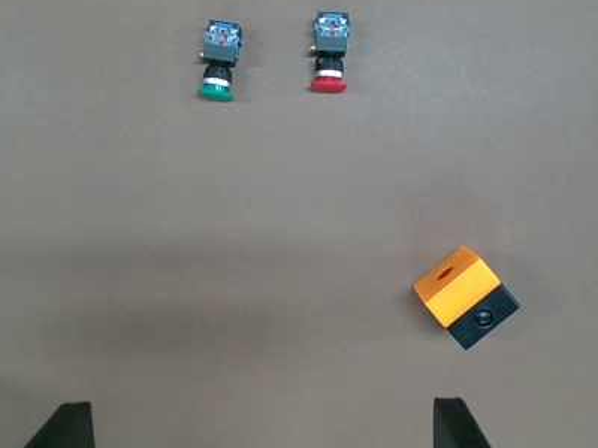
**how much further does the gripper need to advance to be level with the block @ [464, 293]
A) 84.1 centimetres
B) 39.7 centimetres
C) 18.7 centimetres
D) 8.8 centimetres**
B

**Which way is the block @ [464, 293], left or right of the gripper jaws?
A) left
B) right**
B

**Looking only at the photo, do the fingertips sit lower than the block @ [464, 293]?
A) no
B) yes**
B

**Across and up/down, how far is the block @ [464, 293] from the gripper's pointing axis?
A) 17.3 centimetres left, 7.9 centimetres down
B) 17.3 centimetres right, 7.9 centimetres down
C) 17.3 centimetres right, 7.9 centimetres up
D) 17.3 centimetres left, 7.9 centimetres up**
B

